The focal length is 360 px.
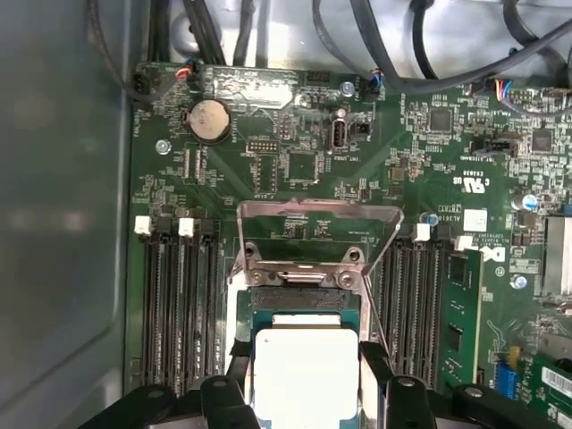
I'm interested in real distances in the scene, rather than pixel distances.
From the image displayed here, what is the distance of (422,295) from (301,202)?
0.270 feet

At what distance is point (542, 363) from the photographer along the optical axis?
170 millimetres

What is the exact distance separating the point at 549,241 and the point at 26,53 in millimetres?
250

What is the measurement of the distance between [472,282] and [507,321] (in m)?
0.055

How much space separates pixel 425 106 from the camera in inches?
7.58

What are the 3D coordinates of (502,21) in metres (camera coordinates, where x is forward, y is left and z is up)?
(0.208, -0.130, 0.118)

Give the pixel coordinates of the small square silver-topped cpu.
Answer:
(299, 375)

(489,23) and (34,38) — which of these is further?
(489,23)

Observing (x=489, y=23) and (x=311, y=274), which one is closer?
(x=311, y=274)

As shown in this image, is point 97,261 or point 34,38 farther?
point 97,261

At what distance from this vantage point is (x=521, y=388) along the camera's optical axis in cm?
18.2

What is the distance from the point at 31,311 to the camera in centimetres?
11.5

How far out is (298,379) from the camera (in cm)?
14.6

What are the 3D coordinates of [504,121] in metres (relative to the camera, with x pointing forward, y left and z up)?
(0.195, -0.122, 0.055)

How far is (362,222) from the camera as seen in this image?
192 mm

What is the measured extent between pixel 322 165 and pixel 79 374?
0.486 feet

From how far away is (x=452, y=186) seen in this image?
0.194 metres

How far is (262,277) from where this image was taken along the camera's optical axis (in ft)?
0.593

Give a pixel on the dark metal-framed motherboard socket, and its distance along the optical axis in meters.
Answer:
[304,299], 0.157 meters
